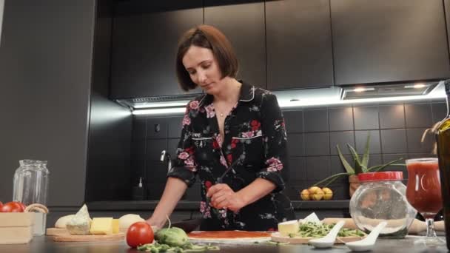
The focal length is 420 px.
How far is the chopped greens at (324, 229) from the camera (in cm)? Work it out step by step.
Edges: (299, 229), (364, 232)
Physical size across the view ≈ 13.8 cm
Size in the image = √((364 - 299)² + (232 - 229)²) = 65 px
Distance from the camera = focal length · physical size / size in the image = 420 · 13.8 / 65 = 89.2 cm
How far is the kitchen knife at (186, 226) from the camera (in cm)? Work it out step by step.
Edges: (171, 226), (201, 220)
Physical size across the view ≈ 8.9 cm
Size in the image = √((201 - 171)² + (226 - 220)²) = 31 px
Distance from the camera = focal length · physical size / size in the image = 420 · 8.9 / 31 = 120.6 cm
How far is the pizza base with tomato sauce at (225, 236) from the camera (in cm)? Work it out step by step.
Edges: (188, 235), (270, 237)
Physical size across the view ≈ 18.9 cm
Size in the image = √((270 - 188)² + (237 - 235)²) = 82 px
Distance from the camera = focal length · physical size / size in the image = 420 · 18.9 / 82 = 96.8 cm
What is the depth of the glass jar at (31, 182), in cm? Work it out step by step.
Edges: (27, 159), (27, 205)
Physical size across the view ≈ 16.1 cm
Size in the image = 205 - 159 = 46 px
Distance from the camera = focal length · physical size / size in the image = 420 · 16.1 / 46 = 147.0 cm
